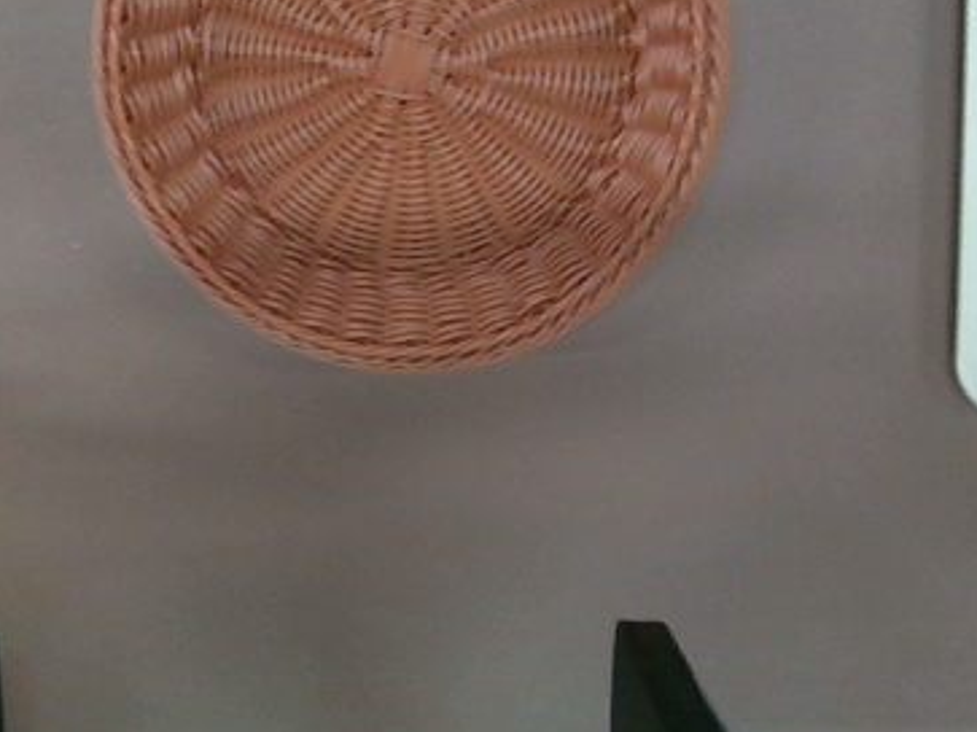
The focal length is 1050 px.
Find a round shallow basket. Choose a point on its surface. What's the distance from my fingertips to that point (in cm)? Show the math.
Where the fingertips would meet: at (314, 636), depth ≈ 16.3 cm
Round shallow basket: at (413, 6), depth ≈ 51.1 cm
Ahead = object depth - fingertip depth = 51.1 - 16.3 = 34.8 cm
Right of the fingertips ≈ 2.2 cm
Down from the fingertips ≈ -19.7 cm
Straight-line distance = √(ahead² + right² + down²) = √(34.8² + 2.2² + (-19.7)²) = 40.0 cm
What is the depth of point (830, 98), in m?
0.519
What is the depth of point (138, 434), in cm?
60.8
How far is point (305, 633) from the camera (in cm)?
63.7
